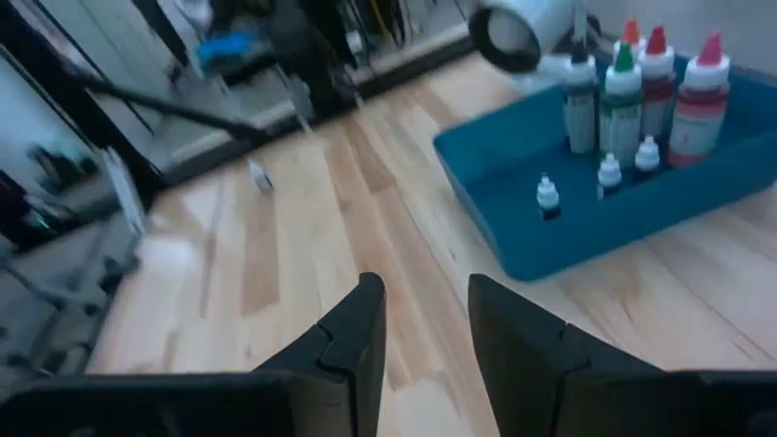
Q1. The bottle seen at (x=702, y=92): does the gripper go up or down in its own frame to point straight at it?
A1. Up.

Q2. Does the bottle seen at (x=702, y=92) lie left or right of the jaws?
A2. Right.

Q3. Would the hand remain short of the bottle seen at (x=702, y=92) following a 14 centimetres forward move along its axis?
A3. Yes.

